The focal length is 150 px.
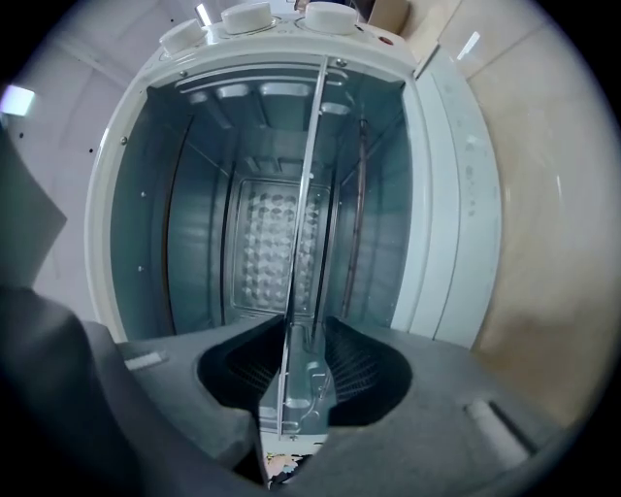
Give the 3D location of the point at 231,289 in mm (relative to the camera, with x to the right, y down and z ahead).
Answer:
(-169, 97, 295)

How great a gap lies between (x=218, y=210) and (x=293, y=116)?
0.661 ft

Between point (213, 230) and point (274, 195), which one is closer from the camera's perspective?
point (213, 230)

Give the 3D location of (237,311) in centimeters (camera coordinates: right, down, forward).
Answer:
(-16.4, 15.1, 30.4)

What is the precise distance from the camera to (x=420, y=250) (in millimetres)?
64

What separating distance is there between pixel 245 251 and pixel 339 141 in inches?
10.57

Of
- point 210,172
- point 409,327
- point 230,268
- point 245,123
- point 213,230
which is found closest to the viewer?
point 409,327

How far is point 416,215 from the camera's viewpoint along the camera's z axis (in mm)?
68

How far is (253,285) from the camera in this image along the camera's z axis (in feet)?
1.02

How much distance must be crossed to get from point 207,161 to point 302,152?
14.3 centimetres

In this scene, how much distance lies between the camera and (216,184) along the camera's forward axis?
21.9 cm

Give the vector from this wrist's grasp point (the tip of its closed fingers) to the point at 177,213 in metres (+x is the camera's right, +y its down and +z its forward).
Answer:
(-0.145, -0.091, 0.029)

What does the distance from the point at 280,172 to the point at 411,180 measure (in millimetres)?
247

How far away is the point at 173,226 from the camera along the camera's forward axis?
0.429 ft

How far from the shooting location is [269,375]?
0.233ft

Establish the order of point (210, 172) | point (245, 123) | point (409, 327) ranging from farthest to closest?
point (210, 172) → point (245, 123) → point (409, 327)

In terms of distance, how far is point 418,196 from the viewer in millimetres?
66

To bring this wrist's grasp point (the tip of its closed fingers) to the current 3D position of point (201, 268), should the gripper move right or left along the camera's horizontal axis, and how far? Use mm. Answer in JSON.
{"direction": "left", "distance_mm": 163}

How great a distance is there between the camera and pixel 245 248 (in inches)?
11.97

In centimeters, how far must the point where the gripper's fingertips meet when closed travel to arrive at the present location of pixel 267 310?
24.9

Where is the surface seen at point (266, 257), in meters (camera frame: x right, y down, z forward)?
(-0.090, 0.026, 0.309)

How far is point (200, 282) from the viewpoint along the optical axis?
0.20 metres

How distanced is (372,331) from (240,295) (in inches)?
12.41

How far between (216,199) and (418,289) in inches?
11.47

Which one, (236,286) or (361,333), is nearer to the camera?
(361,333)

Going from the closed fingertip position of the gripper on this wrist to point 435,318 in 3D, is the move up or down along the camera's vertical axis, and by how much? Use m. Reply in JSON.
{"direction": "up", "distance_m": 0.020}
